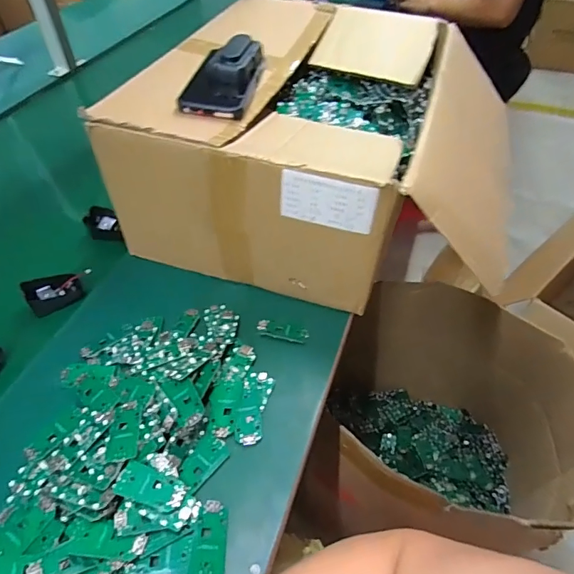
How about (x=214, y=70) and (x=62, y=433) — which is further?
(x=214, y=70)

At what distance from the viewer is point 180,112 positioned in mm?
509

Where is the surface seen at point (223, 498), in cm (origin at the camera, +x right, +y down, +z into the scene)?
(-6.2, 20.7, 42.3)

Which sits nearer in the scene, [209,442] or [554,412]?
[209,442]

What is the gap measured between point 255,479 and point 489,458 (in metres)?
0.783

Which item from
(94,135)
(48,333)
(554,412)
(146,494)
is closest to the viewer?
(146,494)

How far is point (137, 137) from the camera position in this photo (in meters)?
0.476

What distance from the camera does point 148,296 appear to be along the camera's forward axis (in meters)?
0.628

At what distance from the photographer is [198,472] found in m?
0.436

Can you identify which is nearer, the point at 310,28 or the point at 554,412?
the point at 310,28

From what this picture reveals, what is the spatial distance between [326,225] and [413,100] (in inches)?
13.08

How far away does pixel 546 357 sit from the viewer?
774 mm

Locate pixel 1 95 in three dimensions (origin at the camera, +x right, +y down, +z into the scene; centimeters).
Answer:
(-76.2, -51.0, 115.8)

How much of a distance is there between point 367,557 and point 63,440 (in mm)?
329

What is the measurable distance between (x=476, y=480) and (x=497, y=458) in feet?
0.242

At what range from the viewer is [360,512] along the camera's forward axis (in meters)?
0.806

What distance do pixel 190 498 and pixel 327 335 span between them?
0.243 metres

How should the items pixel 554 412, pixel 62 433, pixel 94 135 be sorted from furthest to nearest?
1. pixel 554 412
2. pixel 94 135
3. pixel 62 433

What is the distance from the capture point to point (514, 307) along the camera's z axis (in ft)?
3.637

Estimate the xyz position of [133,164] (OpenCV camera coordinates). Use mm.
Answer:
(-182, -146, 513)

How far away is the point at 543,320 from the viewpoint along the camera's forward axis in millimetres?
1074

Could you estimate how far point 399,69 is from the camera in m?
0.658

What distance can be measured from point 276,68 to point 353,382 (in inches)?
28.74
